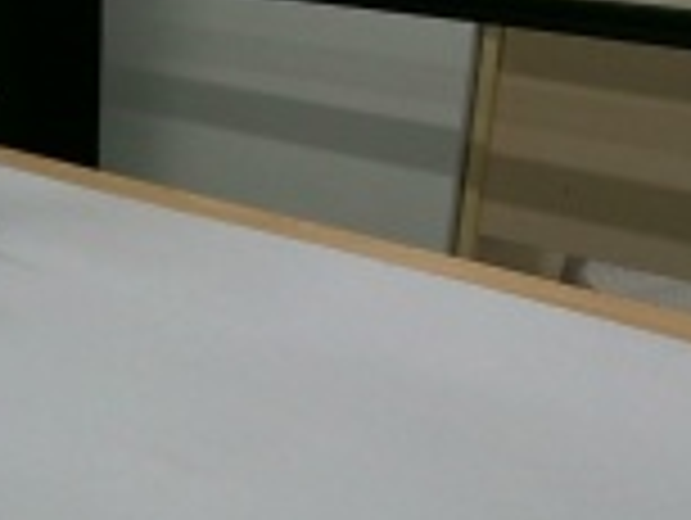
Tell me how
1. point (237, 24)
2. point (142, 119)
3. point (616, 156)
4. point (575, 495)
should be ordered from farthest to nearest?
point (142, 119), point (237, 24), point (616, 156), point (575, 495)

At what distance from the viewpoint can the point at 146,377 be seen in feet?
1.177

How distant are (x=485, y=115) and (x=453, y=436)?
126.2 centimetres

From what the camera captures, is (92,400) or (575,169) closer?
(92,400)

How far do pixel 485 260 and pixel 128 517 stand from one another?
4.709 feet

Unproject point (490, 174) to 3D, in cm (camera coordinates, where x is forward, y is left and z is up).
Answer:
(157.2, -22.5, 13.2)

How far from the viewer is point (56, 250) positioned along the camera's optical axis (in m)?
0.482

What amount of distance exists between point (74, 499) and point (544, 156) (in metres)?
1.319

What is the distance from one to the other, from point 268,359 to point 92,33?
1.269m

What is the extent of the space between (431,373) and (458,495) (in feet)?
0.290

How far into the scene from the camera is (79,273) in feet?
1.498

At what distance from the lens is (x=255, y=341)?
396 mm

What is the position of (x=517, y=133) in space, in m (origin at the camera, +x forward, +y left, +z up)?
(1.530, -0.260, 0.189)

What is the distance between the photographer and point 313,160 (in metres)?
1.685

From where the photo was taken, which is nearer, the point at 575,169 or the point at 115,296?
the point at 115,296

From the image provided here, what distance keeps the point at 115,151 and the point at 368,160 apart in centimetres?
54.9

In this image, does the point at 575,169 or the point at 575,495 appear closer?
the point at 575,495

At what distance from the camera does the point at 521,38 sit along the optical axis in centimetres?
149.0

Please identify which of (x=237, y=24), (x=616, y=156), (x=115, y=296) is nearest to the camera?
(x=115, y=296)

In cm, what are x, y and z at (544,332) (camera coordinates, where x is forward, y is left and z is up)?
(42.8, -8.6, -3.2)

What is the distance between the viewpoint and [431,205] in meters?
1.599

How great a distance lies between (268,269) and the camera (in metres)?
0.479

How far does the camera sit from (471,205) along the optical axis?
1.595 meters
